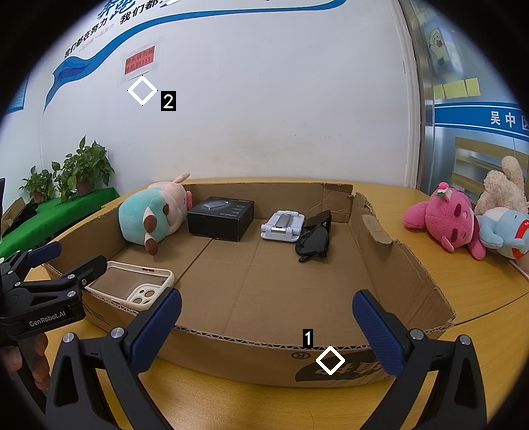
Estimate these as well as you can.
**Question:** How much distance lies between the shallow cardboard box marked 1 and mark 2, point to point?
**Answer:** Close to 126.0 centimeters.

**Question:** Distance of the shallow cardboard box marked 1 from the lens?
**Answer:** 9.4 centimeters from the camera.

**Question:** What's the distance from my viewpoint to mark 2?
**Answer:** It's 74.8 centimeters away.

